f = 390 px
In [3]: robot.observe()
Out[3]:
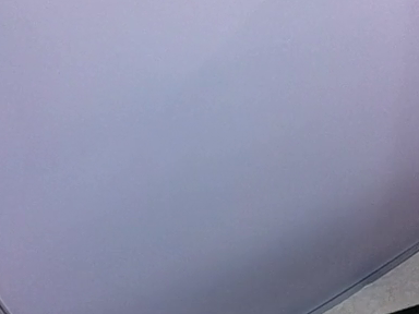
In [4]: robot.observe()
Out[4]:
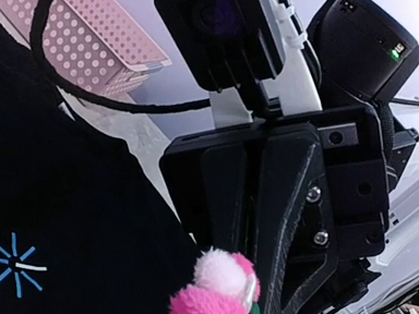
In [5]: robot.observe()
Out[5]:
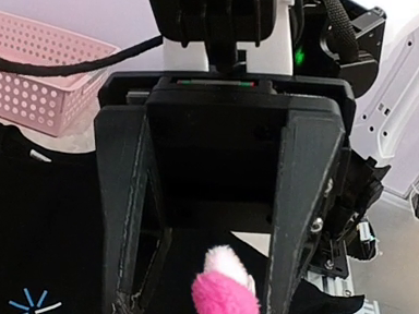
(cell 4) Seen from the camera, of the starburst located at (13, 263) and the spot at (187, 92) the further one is the spot at (187, 92).
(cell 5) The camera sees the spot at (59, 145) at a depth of 20.2 inches.
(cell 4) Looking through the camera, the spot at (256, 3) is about 4.7 inches away.
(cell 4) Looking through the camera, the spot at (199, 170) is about 6.5 inches away.
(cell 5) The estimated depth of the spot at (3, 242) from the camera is 13.9 inches.
